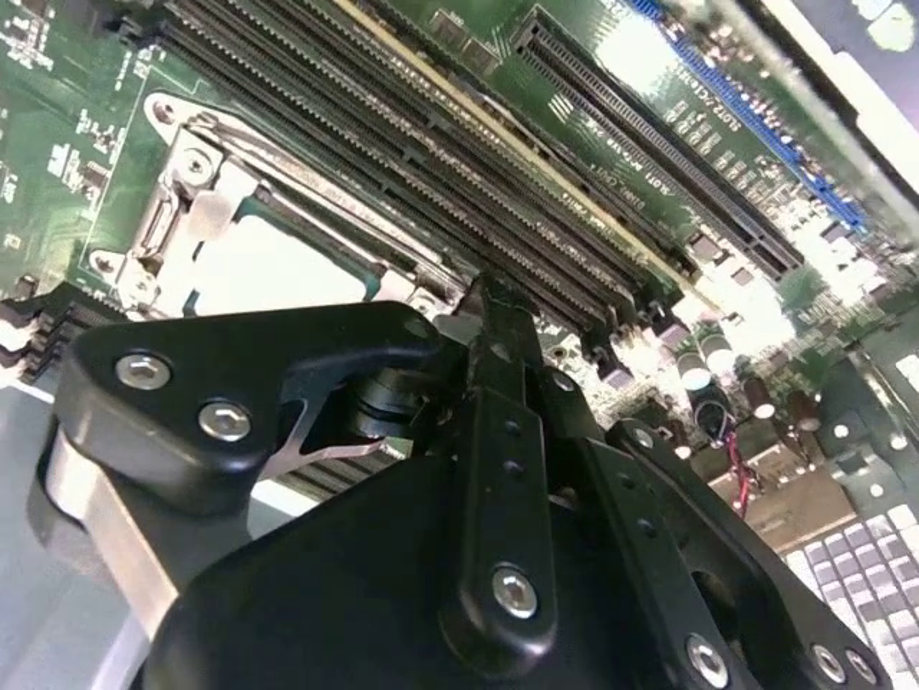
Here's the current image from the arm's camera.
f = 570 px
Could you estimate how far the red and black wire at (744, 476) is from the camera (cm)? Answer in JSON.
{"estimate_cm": 17.7}
